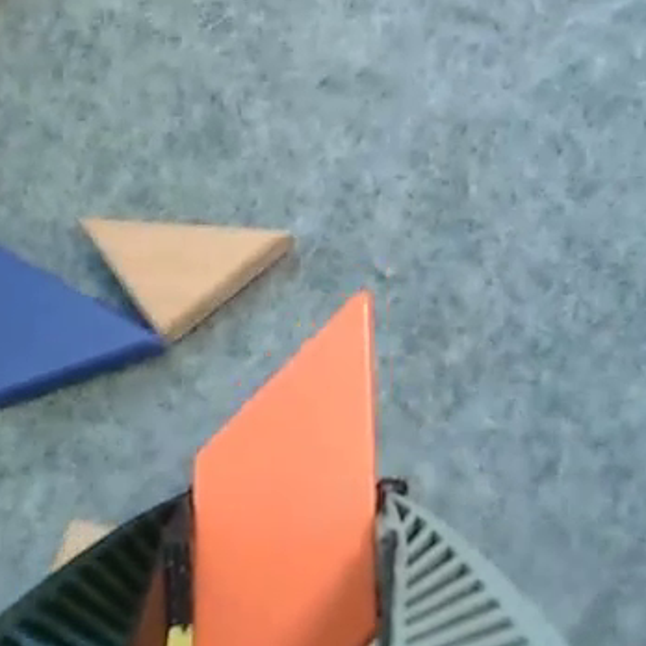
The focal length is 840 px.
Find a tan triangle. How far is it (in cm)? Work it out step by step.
Position in the image: (184, 266)
Opposite edges: (180, 336), (188, 223)
Size in the image = sqrt((188 - 180)^2 + (336 - 223)^2) = 113 px
True size ≈ 2.4 cm
Depth = focal length * true size / size in the image = 840 * 2.4 / 113 = 17.8 cm
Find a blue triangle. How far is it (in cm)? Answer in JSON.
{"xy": [30, 323], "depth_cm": 18.2}
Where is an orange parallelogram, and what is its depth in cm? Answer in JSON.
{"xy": [290, 535], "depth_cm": 12.2}
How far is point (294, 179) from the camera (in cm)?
18.1
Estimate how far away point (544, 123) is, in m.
0.17
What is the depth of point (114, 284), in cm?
18.9
